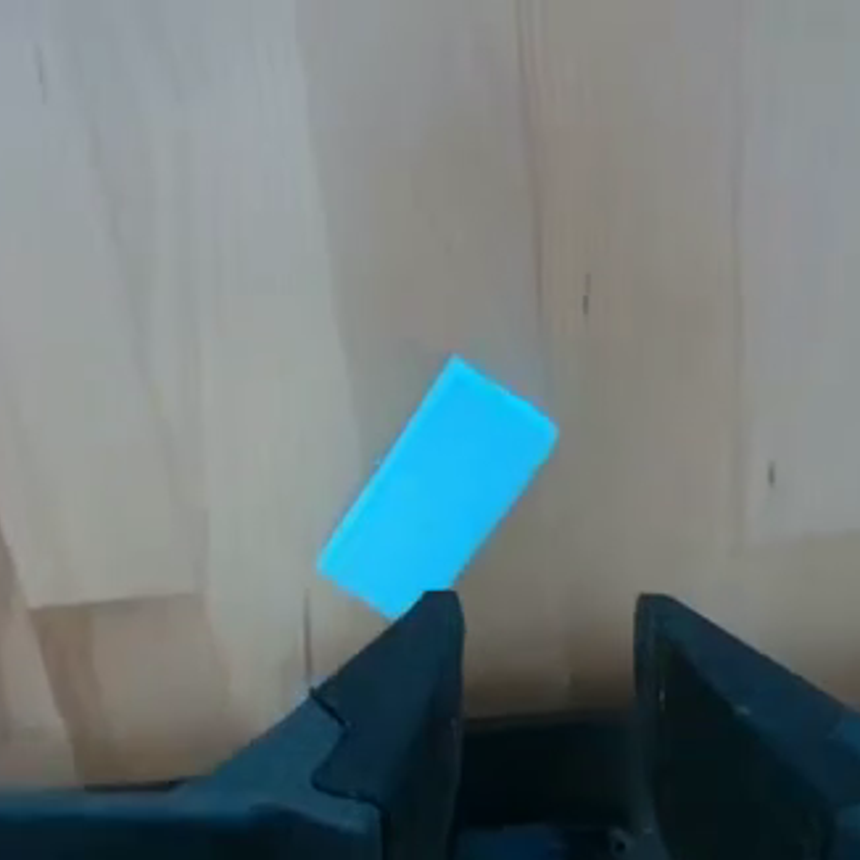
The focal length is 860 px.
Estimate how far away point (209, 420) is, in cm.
20.7
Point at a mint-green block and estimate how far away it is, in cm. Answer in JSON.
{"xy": [436, 489], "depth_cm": 20.8}
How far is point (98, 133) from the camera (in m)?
0.185
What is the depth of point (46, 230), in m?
0.191
